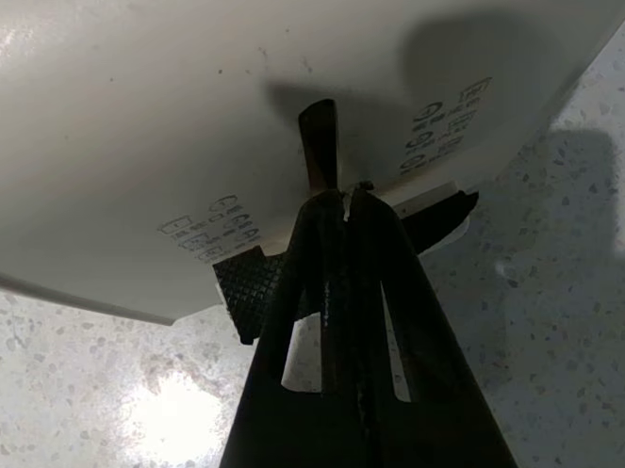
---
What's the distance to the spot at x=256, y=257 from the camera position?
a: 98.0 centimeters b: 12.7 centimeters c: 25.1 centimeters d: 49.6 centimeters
b
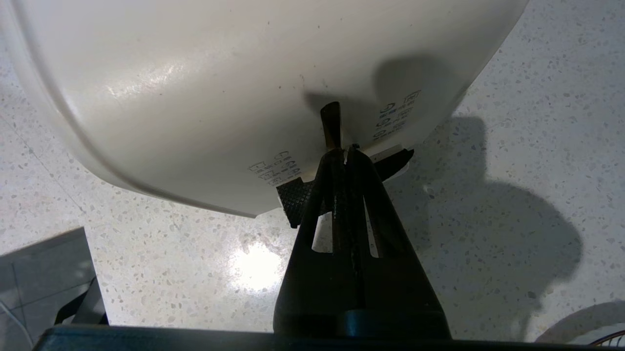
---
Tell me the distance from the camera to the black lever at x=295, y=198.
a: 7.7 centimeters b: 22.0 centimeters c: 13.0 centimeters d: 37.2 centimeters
c
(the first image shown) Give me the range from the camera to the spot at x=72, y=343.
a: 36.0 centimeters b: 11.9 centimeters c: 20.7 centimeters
c
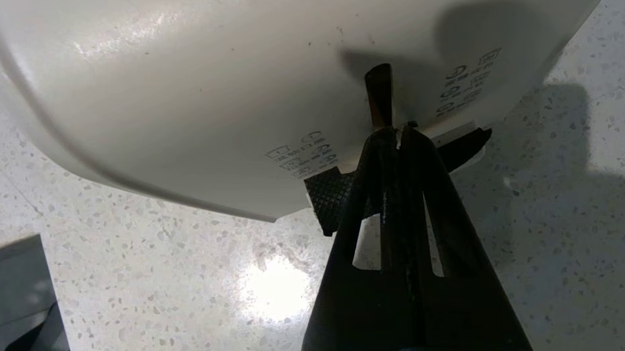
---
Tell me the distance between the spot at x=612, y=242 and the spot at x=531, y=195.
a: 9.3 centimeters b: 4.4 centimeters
b
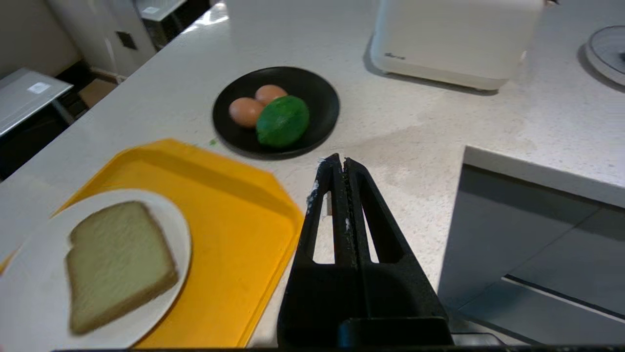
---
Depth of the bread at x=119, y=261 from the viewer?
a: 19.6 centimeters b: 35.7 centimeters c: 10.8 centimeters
b
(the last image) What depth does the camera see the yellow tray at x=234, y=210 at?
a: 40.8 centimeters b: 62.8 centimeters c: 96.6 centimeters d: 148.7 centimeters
a
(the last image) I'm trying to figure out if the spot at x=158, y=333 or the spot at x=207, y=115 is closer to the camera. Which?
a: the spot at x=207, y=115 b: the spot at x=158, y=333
b
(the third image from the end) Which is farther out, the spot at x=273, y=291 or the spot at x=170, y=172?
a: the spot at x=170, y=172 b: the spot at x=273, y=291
b
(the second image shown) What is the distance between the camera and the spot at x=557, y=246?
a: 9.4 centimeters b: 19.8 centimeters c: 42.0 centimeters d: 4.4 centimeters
b
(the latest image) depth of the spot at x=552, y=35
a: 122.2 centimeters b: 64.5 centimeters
b
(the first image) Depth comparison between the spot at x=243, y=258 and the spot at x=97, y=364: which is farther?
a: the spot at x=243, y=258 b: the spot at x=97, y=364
b
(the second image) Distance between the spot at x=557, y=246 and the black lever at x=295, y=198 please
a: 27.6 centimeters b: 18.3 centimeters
b
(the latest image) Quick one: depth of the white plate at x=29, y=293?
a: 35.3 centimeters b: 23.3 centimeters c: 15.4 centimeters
a
